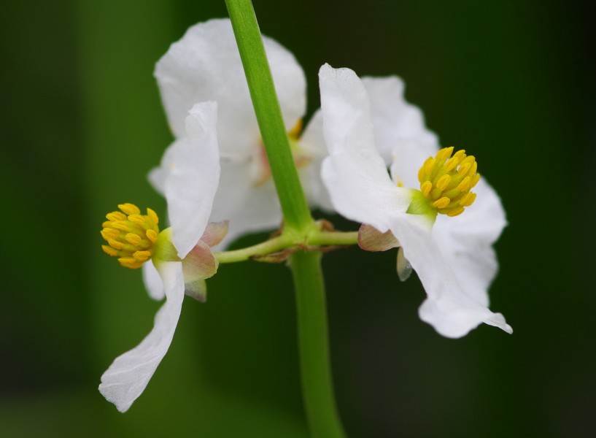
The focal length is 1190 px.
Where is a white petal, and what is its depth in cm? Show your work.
Location: (355, 153)
Opposite edges: (327, 64), (380, 231)
Size in the image = √((380 − 327)² + (231 − 64)²) = 175 px
Real size ≈ 1.4 cm
Depth = focal length × real size ÷ size in the image = 1190 × 1.4 ÷ 175 = 9.5 cm
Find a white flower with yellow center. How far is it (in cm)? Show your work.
Location: (167, 249)
Opposite edges: (121, 411), (209, 102)
Size in the image = √((209 − 121)² + (411 − 102)²) = 321 px
Real size ≈ 2.5 cm
Depth = focal length × real size ÷ size in the image = 1190 × 2.5 ÷ 321 = 9.3 cm
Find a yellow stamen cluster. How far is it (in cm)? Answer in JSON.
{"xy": [449, 181], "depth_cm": 10.0}
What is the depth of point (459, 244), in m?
0.114
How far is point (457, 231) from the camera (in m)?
0.114
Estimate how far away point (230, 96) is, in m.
0.114
